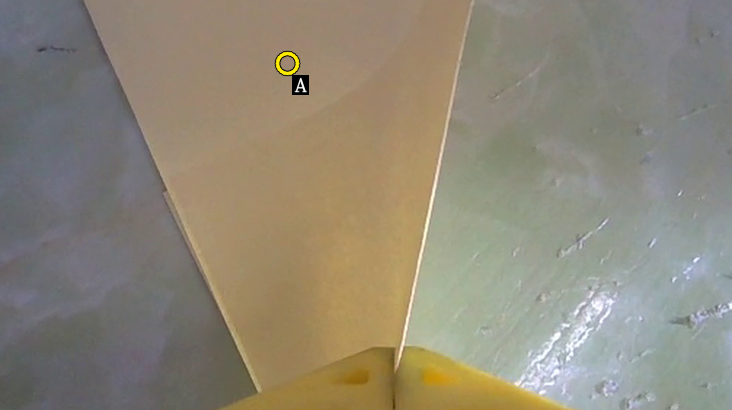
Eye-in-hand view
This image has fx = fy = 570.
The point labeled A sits 0.06 m from the gripper's fingertips.
